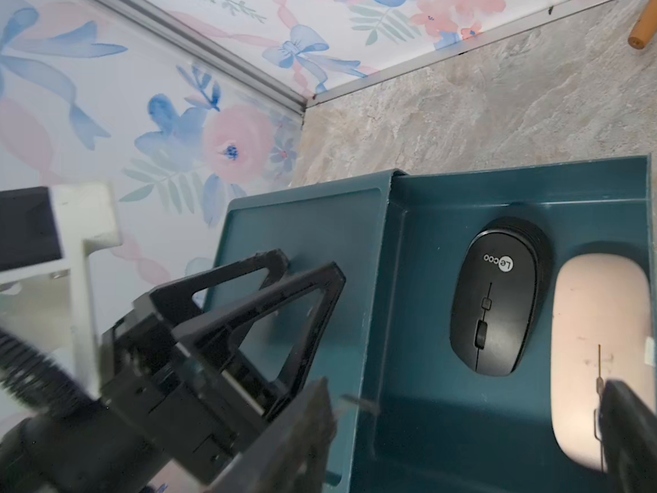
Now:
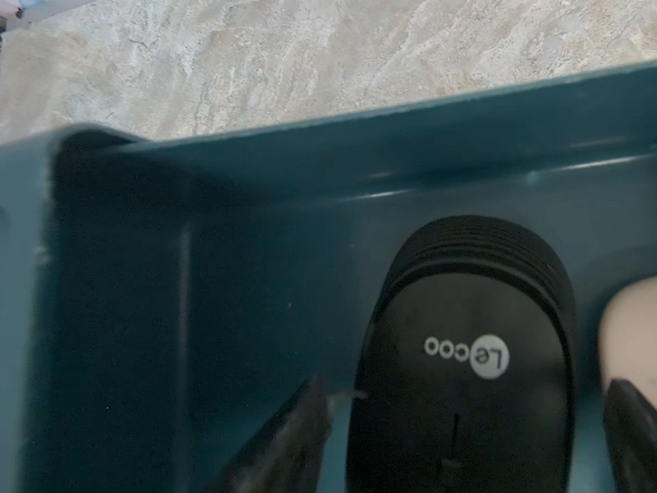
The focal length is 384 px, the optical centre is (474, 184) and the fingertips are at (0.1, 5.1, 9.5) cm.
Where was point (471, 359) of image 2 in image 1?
[499, 263]
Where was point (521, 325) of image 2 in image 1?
[518, 254]
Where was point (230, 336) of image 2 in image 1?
[413, 261]
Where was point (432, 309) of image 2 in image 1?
[487, 244]
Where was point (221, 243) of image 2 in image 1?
[414, 223]
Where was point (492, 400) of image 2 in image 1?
[505, 279]
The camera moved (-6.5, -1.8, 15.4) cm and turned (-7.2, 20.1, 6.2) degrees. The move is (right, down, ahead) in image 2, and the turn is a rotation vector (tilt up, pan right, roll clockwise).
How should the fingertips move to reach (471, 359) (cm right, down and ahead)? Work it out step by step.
Same point in image 1: (499, 263)
Lens distortion: small
With the camera's turn undone = (499, 263) rotated by (7.2, -20.1, -6.2) degrees = (368, 220)
Shift in y = 220 - 359 = -139 px
Pixels from centre = 220 - 184 = 36 px
Depth = (focal length * move down - pixels from centre * move ahead) / shift = (384 * (-1.8) - 36 * 15.4) / (-139) = (-691.2 - 554.4) / (-139) = -1245.6 / (-139) = 9.0 cm
Right of the camera: about 0.0 cm
Down from the camera: about 3.8 cm
Offset = (right, down, depth) - fingertips = (0.0, 3.8, 9.0) - (0.1, 5.1, 9.5) = (-0.1, -1.3, -0.5) cm
If I closed now, would that point be between the fingertips? maybe
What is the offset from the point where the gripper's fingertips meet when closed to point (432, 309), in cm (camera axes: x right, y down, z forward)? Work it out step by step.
Same point in image 1: (487, 244)
Lens distortion: small
With the camera's turn undone = (487, 244) rotated by (7.2, -20.1, -6.2) degrees = (353, 202)
Shift in y = 202 - 309 = -107 px
Pixels from centre = 202 - 184 = 18 px
Depth = (focal length * move down - pixels from centre * move ahead) / shift = (384 * (-1.8) - 18 * 15.4) / (-107) = (-691.2 - 277.2) / (-107) = -968.4 / (-107) = 9.1 cm
Right of the camera: about -1.0 cm
Down from the camera: about 2.7 cm
Offset = (right, down, depth) - fingertips = (-1.0, 2.7, 9.1) - (0.1, 5.1, 9.5) = (-1.1, -2.4, -0.4) cm
If I closed now, would that point be between the fingertips? no
